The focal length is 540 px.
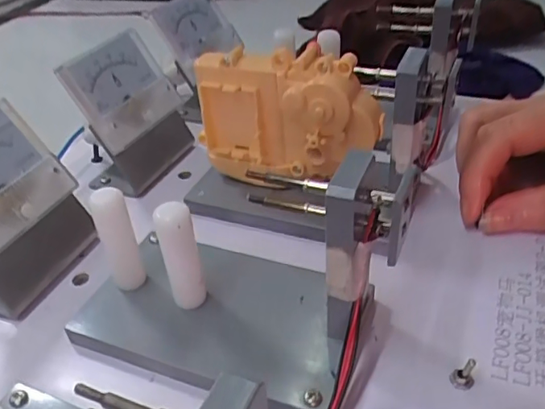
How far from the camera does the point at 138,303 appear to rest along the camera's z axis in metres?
0.248

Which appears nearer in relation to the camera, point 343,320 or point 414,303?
point 343,320

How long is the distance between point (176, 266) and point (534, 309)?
0.157m

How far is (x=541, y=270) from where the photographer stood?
0.257 m

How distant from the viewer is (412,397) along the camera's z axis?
0.685ft

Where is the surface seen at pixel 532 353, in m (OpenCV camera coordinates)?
(0.105, 0.060, 0.220)

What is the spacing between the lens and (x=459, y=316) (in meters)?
0.238

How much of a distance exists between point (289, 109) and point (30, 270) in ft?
0.485

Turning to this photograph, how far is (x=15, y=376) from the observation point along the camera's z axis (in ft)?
0.759

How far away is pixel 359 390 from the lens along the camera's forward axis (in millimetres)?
213

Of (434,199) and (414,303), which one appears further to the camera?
(434,199)

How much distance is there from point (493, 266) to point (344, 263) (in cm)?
10.7

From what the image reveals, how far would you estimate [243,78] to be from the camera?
0.276 metres

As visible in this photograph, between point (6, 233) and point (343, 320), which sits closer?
point (343, 320)

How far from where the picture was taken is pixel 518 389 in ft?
0.683

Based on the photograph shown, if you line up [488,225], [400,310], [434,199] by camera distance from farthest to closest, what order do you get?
[434,199], [488,225], [400,310]

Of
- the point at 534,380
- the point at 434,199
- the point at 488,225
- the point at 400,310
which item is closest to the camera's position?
the point at 534,380

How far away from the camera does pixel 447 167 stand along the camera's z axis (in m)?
0.337

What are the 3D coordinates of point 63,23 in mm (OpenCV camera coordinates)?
(-383, -332, 994)

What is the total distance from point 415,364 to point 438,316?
2.8 centimetres

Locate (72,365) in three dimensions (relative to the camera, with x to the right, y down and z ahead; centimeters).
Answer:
(-8.6, 7.0, 23.3)

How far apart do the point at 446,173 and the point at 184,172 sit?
16.4cm

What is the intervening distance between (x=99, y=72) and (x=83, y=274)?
0.399 ft
